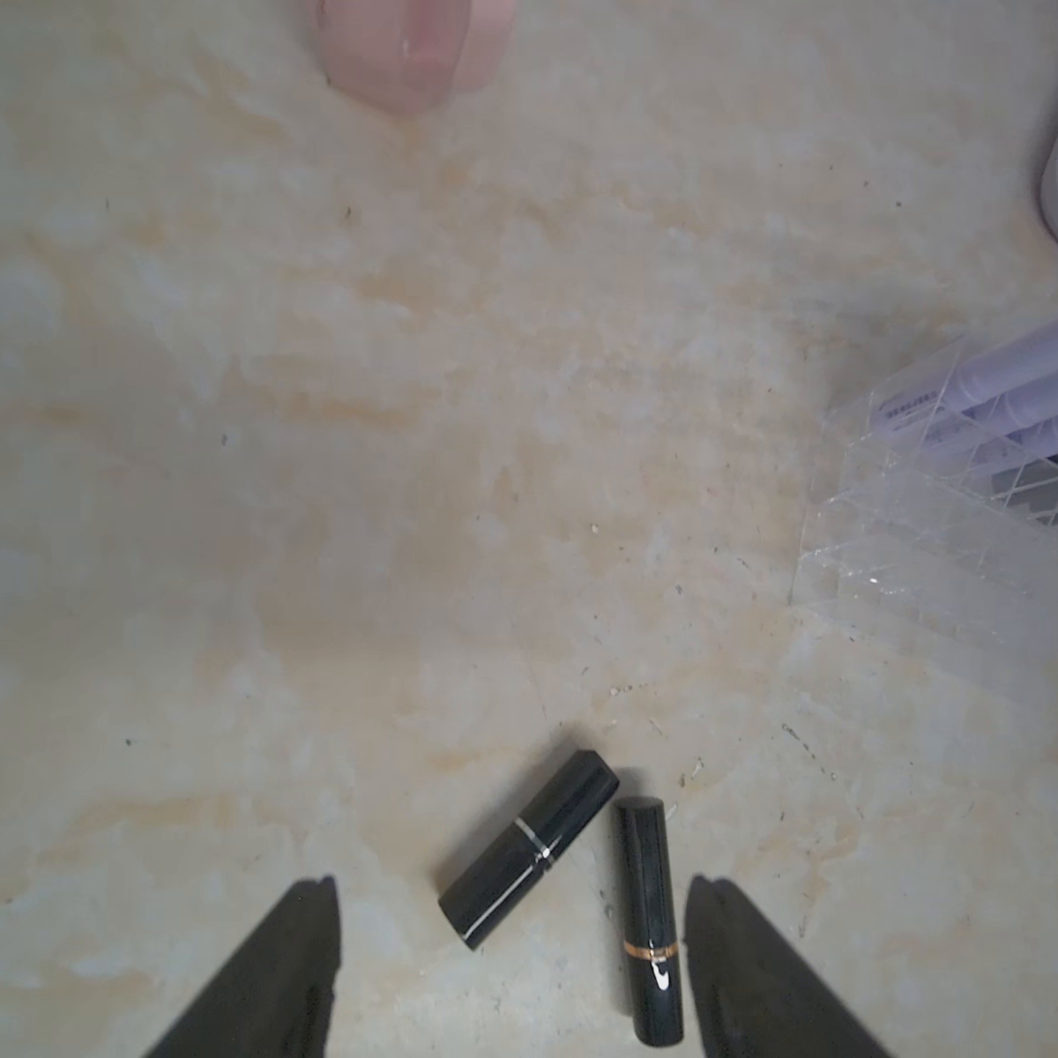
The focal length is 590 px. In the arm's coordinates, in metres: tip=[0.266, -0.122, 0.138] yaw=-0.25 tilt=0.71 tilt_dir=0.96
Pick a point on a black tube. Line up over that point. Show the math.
Black tube: pixel (648, 938)
Where the gripper would land: (395, 775)
Error right in the picture ≈ 0.089 m
Error up in the picture ≈ -0.054 m
Picture right, in the arm's axes = (cos(yaw), sin(yaw)) = (cos(-0.25), sin(-0.25)) = (0.969, -0.247)
Picture up, in the arm's axes = (-sin(yaw), cos(yaw)) = (0.247, 0.969)
Move = error right * picture right + error up * picture up = 0.089 * (0.969, -0.247) + (-0.054) * (0.247, 0.969) = (0.073, -0.074) m
New position = tip + move = (0.266, -0.122) + (0.073, -0.074) = (0.339, -0.196) m
Distance to move = sqrt(0.073^2 + (-0.074)^2) = 0.104 m
Lined up before the move (within 0.02 m)? 0.104 >= 0.02, so no
